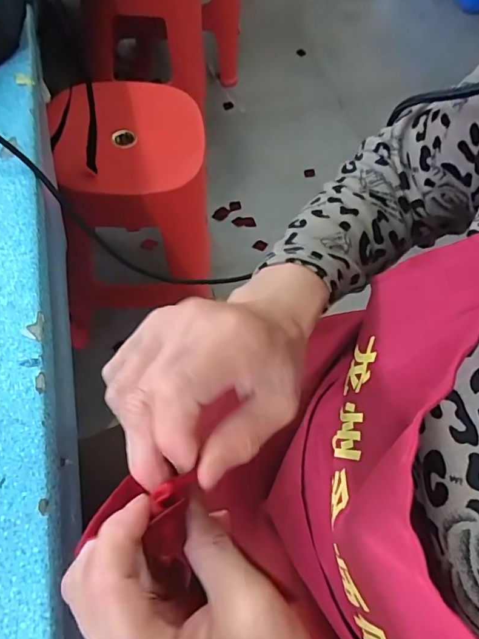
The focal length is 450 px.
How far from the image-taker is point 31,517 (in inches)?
10.22

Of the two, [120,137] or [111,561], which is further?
[120,137]

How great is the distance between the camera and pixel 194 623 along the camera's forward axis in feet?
0.544

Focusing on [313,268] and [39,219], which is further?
[39,219]

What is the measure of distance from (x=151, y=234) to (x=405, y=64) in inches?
50.23

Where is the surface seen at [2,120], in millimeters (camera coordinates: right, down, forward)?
(-226, -187, 429)

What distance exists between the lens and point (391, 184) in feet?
1.104

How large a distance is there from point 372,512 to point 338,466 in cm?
6.5

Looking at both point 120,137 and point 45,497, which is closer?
point 45,497

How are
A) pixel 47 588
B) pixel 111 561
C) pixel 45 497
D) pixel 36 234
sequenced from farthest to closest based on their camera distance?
pixel 36 234
pixel 45 497
pixel 47 588
pixel 111 561

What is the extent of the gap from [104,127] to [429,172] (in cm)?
66.8

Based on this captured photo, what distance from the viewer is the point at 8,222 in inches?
14.51

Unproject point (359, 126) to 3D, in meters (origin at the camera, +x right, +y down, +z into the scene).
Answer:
(0.412, -0.670, 1.728)

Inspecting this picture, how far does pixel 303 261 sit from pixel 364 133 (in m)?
1.637

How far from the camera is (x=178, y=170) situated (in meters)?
0.789

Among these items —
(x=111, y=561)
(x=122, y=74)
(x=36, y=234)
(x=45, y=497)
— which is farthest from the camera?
(x=122, y=74)

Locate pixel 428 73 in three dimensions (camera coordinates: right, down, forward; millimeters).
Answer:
(692, -906, 1872)

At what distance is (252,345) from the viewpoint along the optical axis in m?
0.189

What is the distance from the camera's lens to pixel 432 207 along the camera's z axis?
0.327 metres

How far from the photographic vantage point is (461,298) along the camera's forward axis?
211mm

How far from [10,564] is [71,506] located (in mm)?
69

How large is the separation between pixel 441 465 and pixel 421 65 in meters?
2.045

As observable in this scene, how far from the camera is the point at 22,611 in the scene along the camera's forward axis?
0.234m
